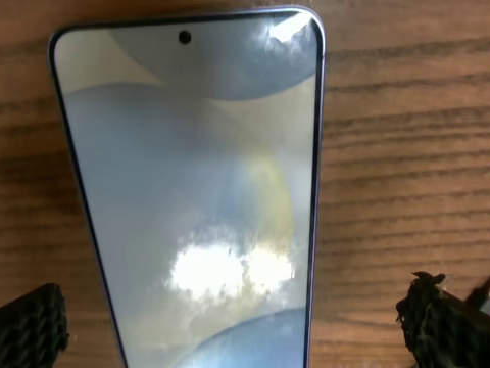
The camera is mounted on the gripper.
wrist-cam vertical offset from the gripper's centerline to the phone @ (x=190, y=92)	up: 5.4 cm
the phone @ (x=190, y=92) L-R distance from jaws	left: 1.0 cm
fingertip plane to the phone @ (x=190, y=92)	2.8 cm
